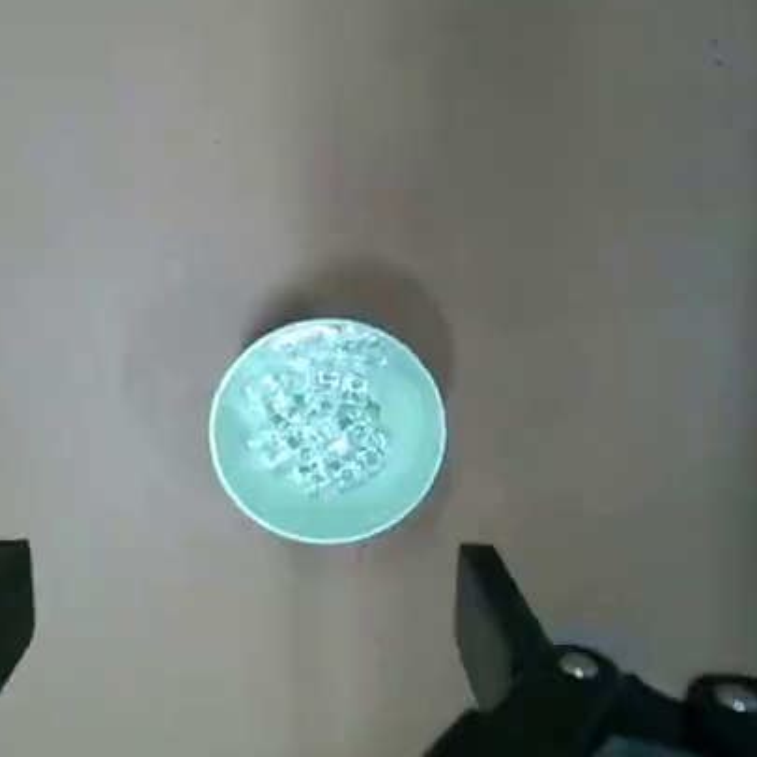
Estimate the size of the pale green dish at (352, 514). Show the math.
Real span ≈ 13.6 cm
Opposite edges: (210, 431), (445, 431)
Span in the image = 445 - 210 = 235 px
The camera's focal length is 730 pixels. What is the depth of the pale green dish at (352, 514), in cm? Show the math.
Depth = focal length * real span / span in the image = 730 * 13.6 / 235 = 42.2 cm
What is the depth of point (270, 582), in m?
0.476
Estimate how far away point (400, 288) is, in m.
0.449
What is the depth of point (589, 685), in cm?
9.2
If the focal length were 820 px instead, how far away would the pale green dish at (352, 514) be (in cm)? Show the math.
Depth = focal length * real span / span in the image = 820 * 13.6 / 235 = 47.5 cm
